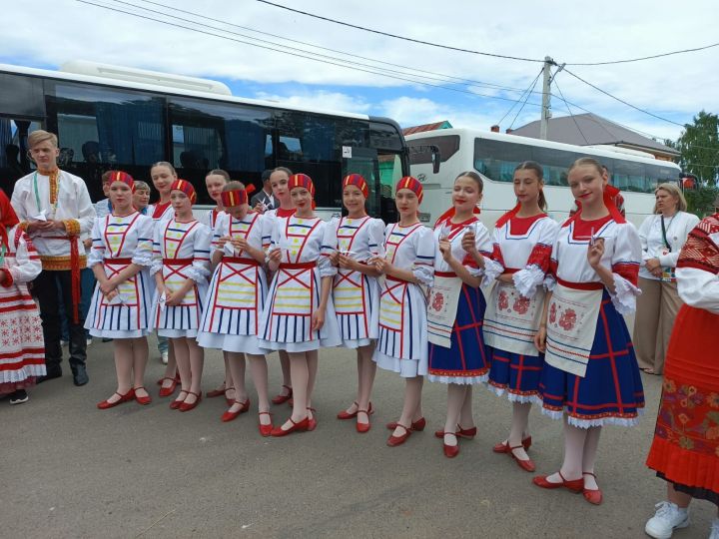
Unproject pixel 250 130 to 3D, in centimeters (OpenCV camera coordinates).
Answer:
(-189, -241, 902)

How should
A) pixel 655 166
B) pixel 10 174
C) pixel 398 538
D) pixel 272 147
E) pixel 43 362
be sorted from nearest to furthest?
pixel 398 538 < pixel 43 362 < pixel 10 174 < pixel 272 147 < pixel 655 166

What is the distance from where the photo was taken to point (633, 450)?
137 inches

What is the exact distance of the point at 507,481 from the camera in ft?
10.2

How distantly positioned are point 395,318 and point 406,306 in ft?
0.37

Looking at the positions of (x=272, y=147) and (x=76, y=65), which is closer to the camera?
(x=76, y=65)

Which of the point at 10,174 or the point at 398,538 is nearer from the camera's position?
the point at 398,538

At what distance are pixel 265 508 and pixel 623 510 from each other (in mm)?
1919

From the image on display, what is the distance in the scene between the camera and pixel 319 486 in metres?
3.02

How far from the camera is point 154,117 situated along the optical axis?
8.08 m

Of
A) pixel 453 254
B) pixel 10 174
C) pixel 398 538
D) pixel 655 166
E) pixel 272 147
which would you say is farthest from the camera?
pixel 655 166

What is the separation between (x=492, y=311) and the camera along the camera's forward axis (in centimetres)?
331

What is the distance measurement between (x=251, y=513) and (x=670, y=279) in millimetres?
4537

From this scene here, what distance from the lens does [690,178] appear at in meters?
19.0

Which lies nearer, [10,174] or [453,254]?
[453,254]

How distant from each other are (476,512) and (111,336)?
295 cm

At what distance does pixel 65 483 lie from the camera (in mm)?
3055

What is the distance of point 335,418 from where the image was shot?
405cm

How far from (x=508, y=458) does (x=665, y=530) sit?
0.99 meters

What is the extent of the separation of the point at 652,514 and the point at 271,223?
2.92 m

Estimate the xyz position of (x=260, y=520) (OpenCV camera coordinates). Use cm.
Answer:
(-51, 129, 267)

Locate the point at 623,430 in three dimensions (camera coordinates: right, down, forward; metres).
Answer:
(1.93, 1.18, 3.80)

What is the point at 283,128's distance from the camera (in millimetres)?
9391
